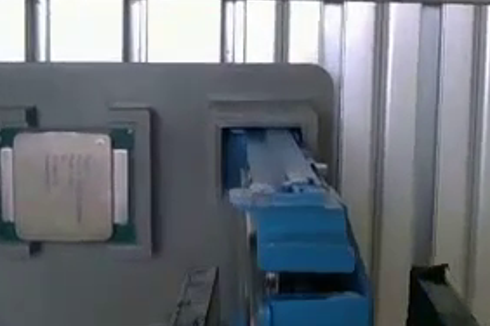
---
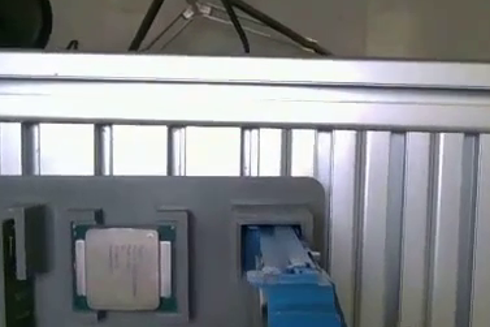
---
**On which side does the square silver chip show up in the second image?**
left

